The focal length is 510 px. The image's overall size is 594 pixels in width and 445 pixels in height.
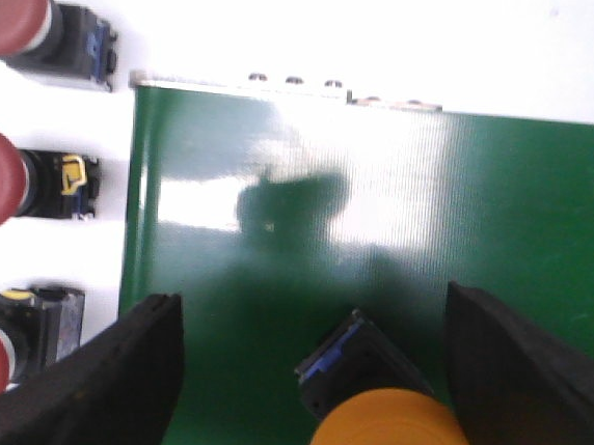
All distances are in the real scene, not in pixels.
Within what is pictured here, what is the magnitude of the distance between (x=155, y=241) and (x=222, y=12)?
12.9 centimetres

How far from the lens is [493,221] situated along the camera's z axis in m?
0.182

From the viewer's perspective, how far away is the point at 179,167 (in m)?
0.183

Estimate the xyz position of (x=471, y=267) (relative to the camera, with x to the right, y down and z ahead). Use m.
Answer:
(0.063, 0.016, 0.183)

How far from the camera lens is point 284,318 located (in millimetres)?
184

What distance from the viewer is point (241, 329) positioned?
0.185 meters

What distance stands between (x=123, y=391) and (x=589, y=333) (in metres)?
0.165

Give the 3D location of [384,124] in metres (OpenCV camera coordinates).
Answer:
(0.031, -0.035, 0.180)

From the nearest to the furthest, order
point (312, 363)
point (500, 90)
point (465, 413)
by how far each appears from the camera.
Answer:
point (465, 413) < point (312, 363) < point (500, 90)

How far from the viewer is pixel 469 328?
0.352 feet

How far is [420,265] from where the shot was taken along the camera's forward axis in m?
0.183

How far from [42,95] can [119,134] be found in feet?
0.134

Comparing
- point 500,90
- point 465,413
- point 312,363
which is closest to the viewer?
point 465,413

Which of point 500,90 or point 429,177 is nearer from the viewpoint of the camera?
point 429,177

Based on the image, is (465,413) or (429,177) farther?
(429,177)

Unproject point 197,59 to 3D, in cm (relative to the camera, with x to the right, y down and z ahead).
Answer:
(-4.9, -8.0, 25.1)

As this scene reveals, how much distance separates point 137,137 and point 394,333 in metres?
0.116

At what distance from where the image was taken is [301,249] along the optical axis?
18.3 centimetres

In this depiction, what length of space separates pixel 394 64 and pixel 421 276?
0.118 m

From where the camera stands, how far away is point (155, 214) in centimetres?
18.4

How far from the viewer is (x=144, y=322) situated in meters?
0.101

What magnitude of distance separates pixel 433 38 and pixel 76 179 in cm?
17.9

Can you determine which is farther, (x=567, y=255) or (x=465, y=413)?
(x=567, y=255)
